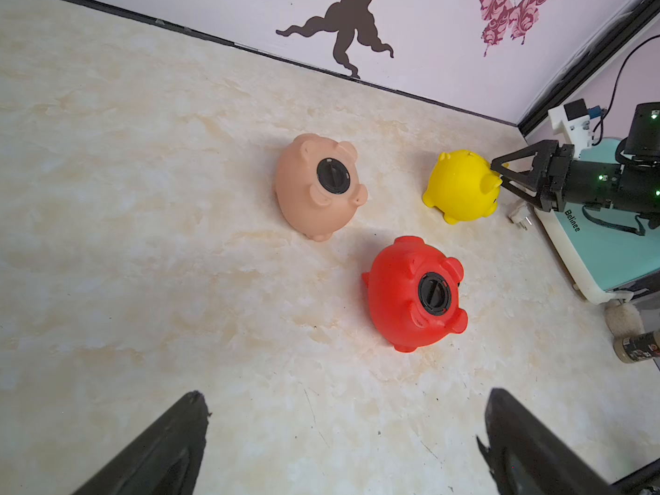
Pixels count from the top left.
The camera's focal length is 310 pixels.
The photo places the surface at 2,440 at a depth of ten inches.
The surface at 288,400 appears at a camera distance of thirteen inches.
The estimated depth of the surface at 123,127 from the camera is sixteen inches.
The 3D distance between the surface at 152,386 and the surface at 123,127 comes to twelve inches.
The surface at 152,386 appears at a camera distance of twelve inches.
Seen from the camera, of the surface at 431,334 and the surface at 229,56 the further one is the surface at 229,56.
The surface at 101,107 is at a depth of sixteen inches.
